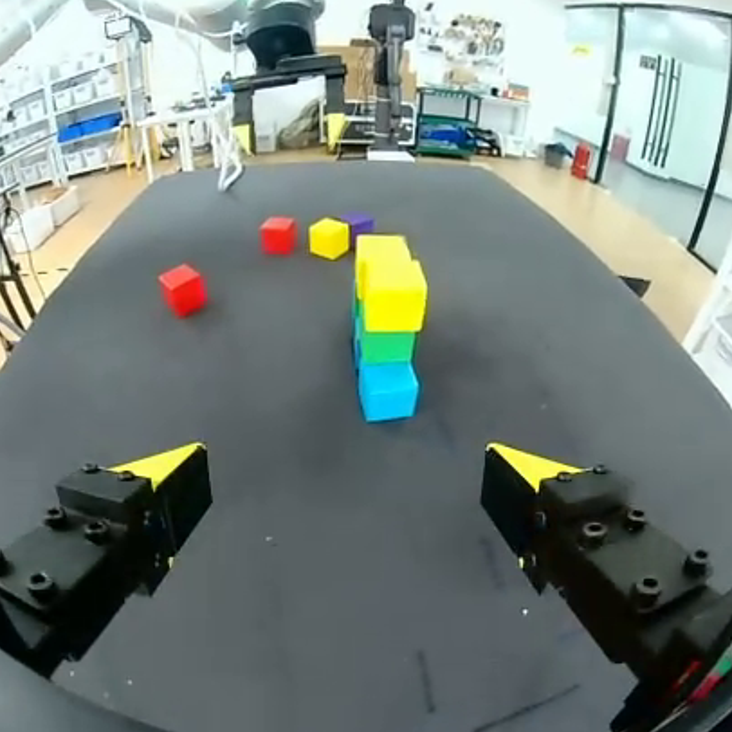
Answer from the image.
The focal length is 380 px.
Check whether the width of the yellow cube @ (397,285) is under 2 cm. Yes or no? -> no
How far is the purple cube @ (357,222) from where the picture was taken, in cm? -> Maybe 39.7 cm.
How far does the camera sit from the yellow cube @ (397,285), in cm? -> 19.4 cm from the camera.
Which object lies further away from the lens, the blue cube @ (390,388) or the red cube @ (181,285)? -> The red cube is the farther one.
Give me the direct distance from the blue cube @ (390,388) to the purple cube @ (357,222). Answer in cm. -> Best guess: 22.9 cm.
